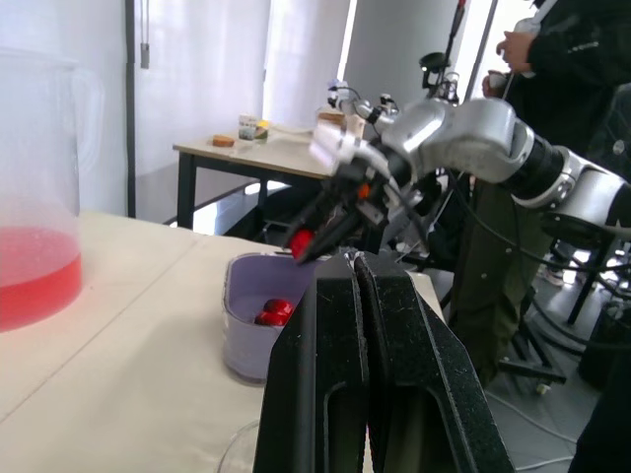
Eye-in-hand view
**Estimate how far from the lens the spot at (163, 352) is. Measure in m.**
0.392 m

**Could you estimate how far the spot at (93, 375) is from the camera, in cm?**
35.1 cm

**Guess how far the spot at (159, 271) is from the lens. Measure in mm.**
539 mm

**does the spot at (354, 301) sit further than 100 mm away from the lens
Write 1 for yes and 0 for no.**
0

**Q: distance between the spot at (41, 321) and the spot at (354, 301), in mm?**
462 mm

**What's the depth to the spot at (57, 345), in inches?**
15.1 in

